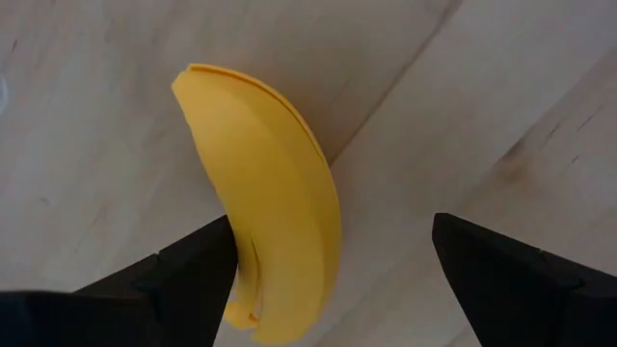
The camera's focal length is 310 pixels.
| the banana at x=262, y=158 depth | 85 millimetres |
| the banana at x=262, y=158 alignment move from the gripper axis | Left 23 millimetres, up 31 millimetres |
